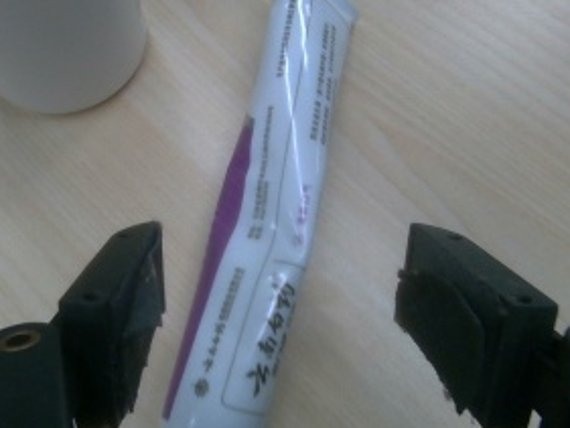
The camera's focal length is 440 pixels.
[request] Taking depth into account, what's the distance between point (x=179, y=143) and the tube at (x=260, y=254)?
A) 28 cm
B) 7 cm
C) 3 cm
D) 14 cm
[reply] B)
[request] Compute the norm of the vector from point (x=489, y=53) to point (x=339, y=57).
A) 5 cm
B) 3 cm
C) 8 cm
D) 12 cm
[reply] C)
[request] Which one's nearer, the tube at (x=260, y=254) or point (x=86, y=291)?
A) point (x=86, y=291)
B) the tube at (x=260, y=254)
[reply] A)
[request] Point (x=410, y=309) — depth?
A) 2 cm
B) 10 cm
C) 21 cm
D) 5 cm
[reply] B)
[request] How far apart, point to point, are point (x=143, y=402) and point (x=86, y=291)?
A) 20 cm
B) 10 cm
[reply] B)
